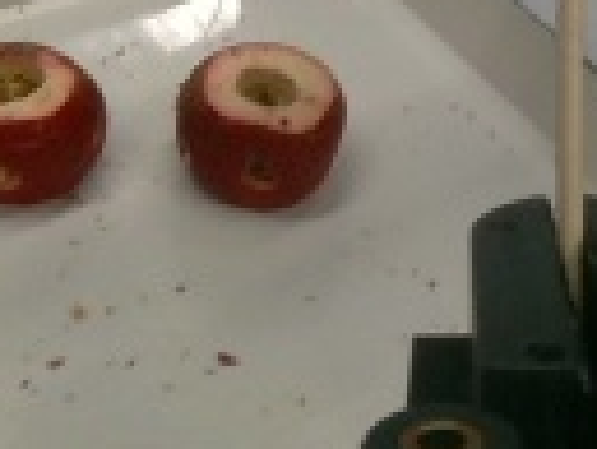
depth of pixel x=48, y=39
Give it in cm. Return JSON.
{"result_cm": 21.4}
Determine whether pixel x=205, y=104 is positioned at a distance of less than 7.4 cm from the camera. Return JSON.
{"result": false}
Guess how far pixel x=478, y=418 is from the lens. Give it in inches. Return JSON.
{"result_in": 2.7}
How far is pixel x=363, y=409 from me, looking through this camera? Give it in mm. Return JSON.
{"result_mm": 164}
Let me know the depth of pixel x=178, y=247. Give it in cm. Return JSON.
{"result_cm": 18.2}
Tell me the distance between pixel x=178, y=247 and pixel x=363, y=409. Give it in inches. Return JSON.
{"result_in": 1.8}
